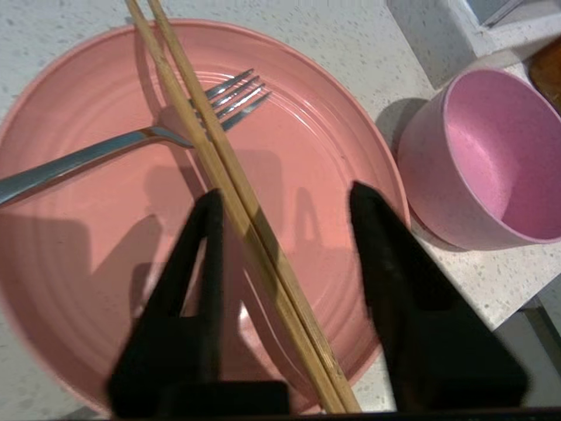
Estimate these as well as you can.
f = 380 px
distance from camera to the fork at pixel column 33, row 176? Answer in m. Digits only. 0.158
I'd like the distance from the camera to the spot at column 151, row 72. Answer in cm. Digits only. 22.0
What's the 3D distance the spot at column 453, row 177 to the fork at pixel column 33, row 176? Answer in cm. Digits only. 21.5
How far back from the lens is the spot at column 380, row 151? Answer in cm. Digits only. 23.6
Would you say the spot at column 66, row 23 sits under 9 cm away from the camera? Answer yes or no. no
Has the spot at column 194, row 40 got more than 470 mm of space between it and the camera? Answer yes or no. no
